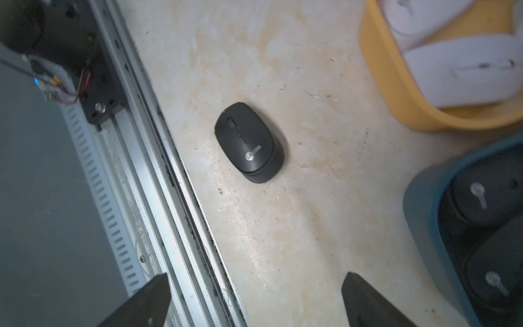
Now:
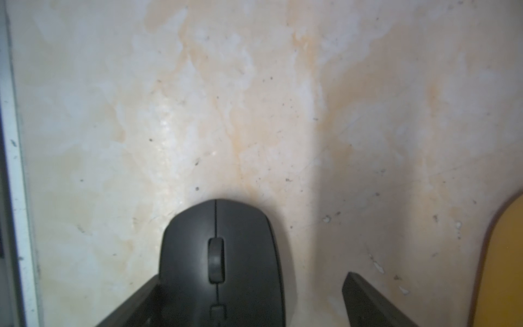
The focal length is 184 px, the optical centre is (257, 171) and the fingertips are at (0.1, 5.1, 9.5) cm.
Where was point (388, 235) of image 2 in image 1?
[313, 80]
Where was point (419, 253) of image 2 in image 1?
[333, 78]
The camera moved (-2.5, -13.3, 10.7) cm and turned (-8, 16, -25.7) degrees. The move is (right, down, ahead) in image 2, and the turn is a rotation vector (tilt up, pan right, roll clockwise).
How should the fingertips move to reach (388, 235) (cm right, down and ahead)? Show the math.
Same point in image 1: (313, 80)
Lens distortion: small, but non-square pixels can throw off triangulation
Estimated depth ≈ 10.2 cm
Right of the camera ≈ 7.3 cm
Down from the camera ≈ 3.3 cm
Offset = (right, down, depth) - fingertips = (7.3, 3.3, 10.2) - (0.1, 5.1, 9.5) = (7.2, -1.8, 0.7) cm
Between the fingers? no
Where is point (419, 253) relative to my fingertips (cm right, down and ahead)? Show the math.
Same point in image 1: (333, 78)
Lens distortion: small, but non-square pixels can throw off triangulation
Estimated depth ≈ 10.4 cm
Right of the camera ≈ 9.2 cm
Down from the camera ≈ 4.3 cm
Offset = (right, down, depth) - fingertips = (9.2, 4.3, 10.4) - (0.1, 5.1, 9.5) = (9.1, -0.8, 0.9) cm
Between the fingers? no
